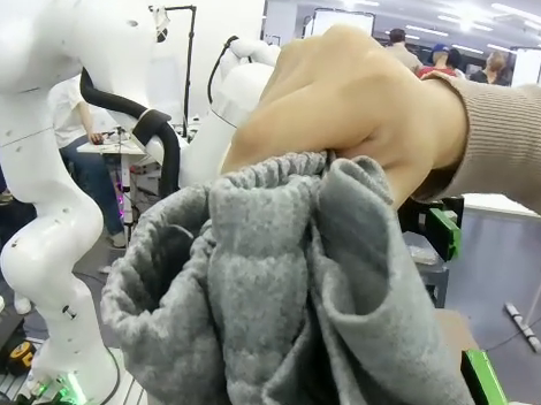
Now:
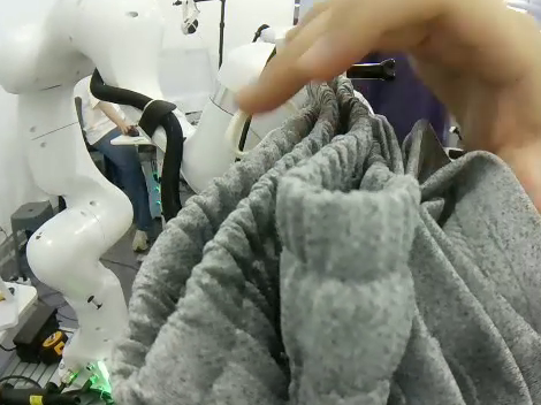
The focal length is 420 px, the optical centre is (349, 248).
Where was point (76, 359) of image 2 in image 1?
[45, 371]
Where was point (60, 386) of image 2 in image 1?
[30, 398]
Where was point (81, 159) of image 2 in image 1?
[55, 165]
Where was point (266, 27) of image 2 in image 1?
[235, 38]
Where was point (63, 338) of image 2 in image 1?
[31, 349]
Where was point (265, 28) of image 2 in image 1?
[234, 39]
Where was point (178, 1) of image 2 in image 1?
[150, 9]
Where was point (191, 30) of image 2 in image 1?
[161, 38]
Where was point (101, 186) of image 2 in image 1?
[74, 194]
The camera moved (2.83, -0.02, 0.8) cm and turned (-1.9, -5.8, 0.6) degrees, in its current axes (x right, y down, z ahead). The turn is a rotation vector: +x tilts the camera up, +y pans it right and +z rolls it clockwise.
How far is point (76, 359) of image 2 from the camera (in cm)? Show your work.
Same point in image 1: (45, 371)
Lens distortion: too large to triangulate
Estimated depth ≈ 71.4 cm
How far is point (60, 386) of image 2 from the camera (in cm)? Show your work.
Same point in image 1: (30, 398)
Lens distortion: too large to triangulate
Estimated depth ≈ 66.6 cm
